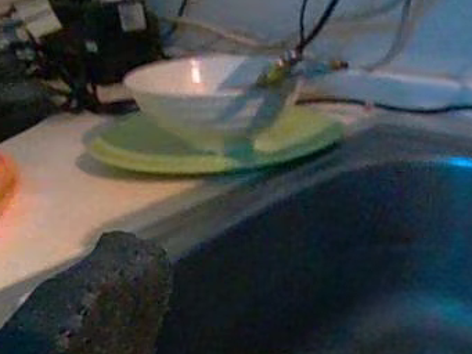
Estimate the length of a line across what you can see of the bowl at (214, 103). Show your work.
Actual size ≈ 12.7 cm
Edge pixels: (145, 112), (294, 94)
Size in pixels = √((294 - 145)² + (112 - 94)²) = 150 px
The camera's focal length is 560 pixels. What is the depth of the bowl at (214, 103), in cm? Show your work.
Depth = focal length · actual size / size in pixels = 560 · 12.7 / 150 = 47.4 cm
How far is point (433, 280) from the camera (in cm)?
52.8
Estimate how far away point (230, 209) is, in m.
0.41
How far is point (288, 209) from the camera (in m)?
0.44
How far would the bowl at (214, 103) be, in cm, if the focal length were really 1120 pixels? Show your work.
Depth = focal length · actual size / size in pixels = 1120 · 12.7 / 150 = 94.8 cm
